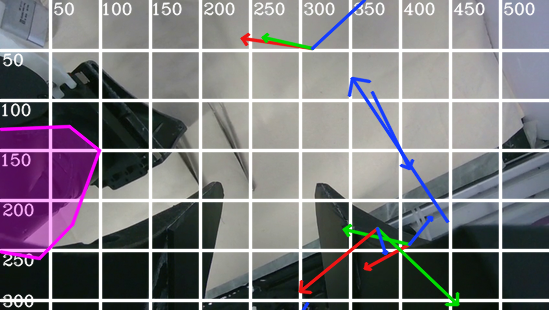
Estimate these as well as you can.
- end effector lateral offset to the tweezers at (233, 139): left: 5.0 centimetres
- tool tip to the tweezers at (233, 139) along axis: 14.8 centimetres
